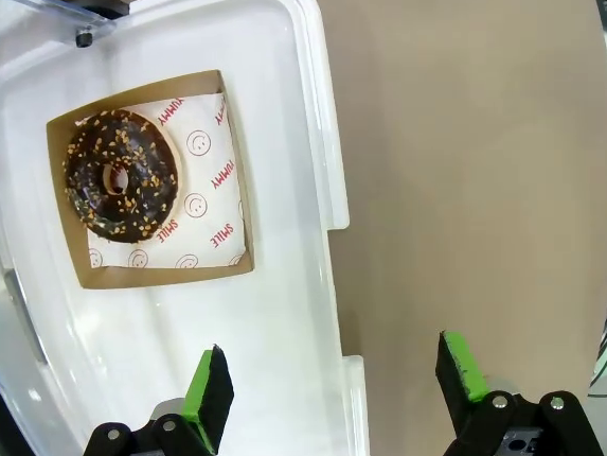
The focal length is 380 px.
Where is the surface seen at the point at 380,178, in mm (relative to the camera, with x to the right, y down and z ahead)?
(54, -35, 264)

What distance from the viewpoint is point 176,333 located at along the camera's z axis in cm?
29.4

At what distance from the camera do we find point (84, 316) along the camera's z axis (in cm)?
30.0

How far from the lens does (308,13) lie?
215mm

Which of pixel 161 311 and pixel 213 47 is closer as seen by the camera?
pixel 213 47

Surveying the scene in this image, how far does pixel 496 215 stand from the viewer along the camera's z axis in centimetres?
26.7

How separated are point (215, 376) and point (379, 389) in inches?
8.61

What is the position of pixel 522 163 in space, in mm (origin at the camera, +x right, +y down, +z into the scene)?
(166, -50, 257)

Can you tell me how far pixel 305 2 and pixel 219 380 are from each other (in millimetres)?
216

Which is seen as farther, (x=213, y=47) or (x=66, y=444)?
(x=66, y=444)

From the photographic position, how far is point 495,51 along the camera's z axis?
238mm

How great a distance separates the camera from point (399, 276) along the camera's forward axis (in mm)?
280

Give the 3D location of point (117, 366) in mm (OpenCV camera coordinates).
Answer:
(-172, 126, 309)

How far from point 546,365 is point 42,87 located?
51.0 centimetres

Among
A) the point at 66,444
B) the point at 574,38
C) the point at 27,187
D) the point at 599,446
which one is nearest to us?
the point at 599,446

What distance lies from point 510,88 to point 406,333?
0.206 meters

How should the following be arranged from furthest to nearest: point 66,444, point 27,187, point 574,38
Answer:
point 66,444 → point 27,187 → point 574,38

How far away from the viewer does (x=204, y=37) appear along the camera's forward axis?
0.767 feet

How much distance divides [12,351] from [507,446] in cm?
38.5

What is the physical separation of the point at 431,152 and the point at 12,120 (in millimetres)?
349

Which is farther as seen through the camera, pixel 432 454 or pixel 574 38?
pixel 432 454

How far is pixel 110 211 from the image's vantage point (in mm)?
244

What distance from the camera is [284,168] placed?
0.841 feet
